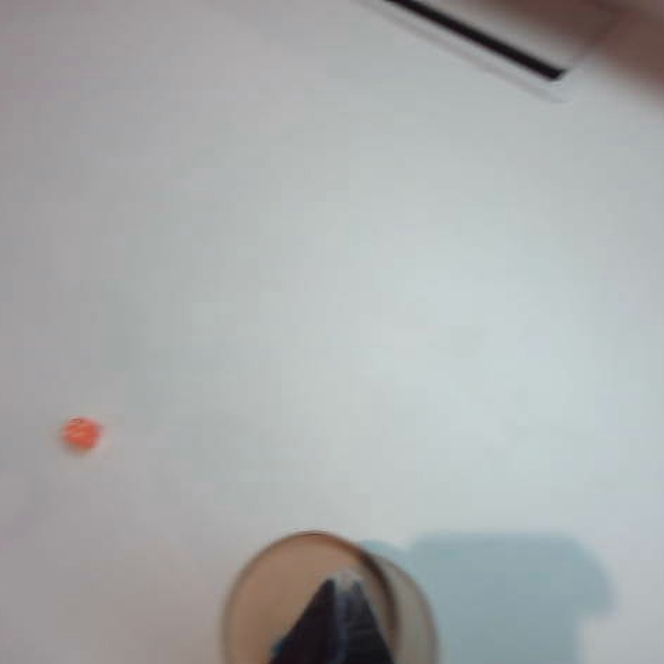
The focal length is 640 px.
How far ahead, along the approach direction, is the small orange cube die near <80, 430> from the gripper fingers? I need it in m.
~0.169 metres
Which way must you shift to be aligned with the small orange cube die near <80, 430>: left or right?
left
